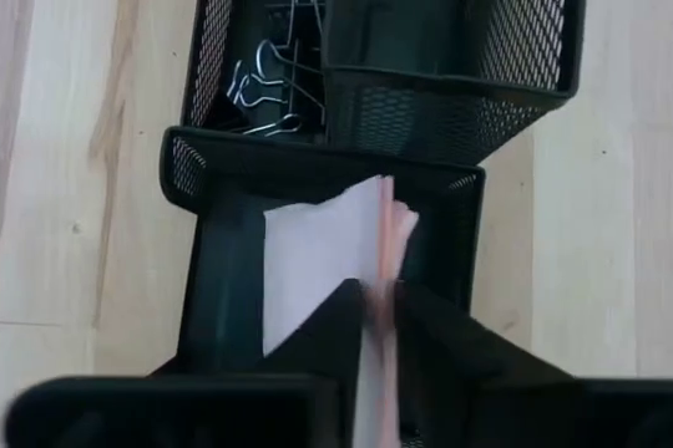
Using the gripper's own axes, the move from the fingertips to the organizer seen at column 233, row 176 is 5.2 cm left, 1.8 cm up and 6.3 cm forward.
